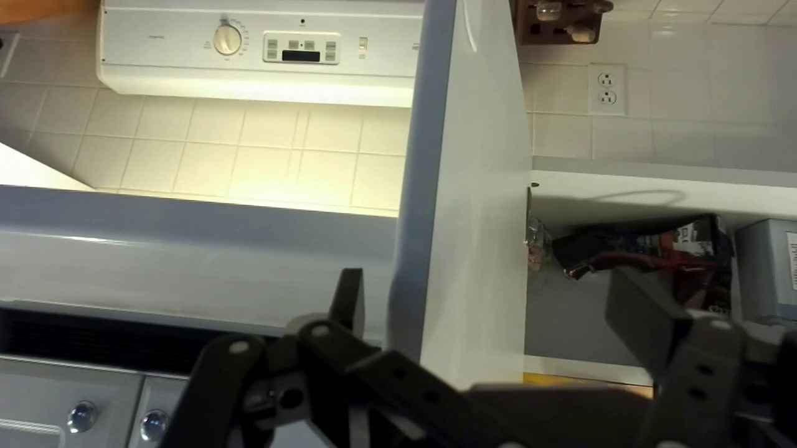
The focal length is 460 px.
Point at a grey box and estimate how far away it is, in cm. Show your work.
Pixel: (769, 274)
Opposite edges: (765, 219), (765, 317)
Size in the image = 317 - 219 = 98 px
Actual size: about 13.1 cm
Distance = focal length * actual size / size in the image = 460 * 13.1 / 98 = 61.5 cm
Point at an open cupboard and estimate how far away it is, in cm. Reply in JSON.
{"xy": [715, 193], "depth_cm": 55.6}
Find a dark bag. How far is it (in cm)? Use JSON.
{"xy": [653, 256], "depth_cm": 65.6}
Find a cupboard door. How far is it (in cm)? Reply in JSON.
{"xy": [472, 198], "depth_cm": 22.0}
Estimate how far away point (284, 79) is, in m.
0.823
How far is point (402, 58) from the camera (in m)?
0.799
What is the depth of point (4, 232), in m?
0.374
